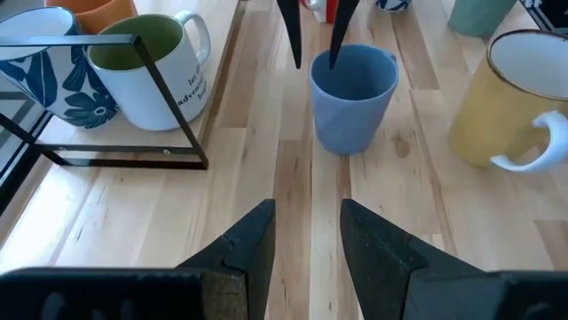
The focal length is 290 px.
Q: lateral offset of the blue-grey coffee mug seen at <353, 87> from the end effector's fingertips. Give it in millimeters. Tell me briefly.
Something like 67 millimetres to the right.
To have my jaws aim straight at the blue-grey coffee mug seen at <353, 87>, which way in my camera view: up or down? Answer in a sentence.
Go up.
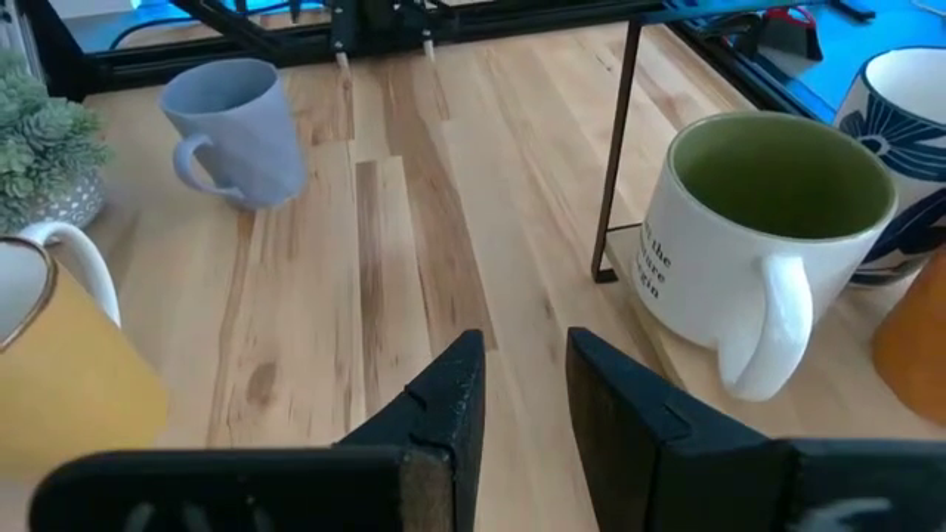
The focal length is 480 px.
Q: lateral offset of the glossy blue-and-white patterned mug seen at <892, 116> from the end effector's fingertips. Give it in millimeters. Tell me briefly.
Something like 173 millimetres to the right.
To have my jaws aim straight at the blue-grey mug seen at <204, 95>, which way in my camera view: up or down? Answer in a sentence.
Go up.
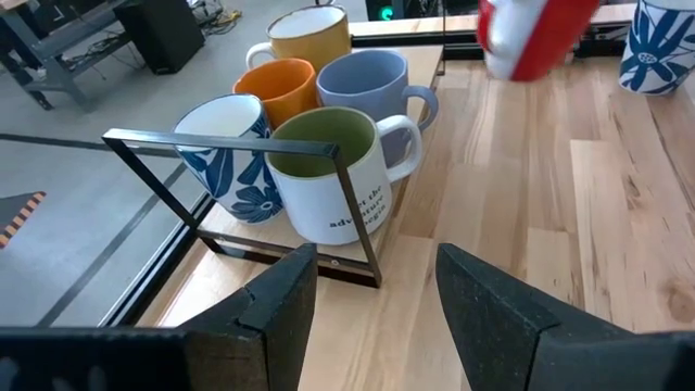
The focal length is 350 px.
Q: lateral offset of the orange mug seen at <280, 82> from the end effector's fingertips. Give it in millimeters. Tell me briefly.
Something like 88 millimetres to the left.
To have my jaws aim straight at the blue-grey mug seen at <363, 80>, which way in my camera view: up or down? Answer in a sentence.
Go up.
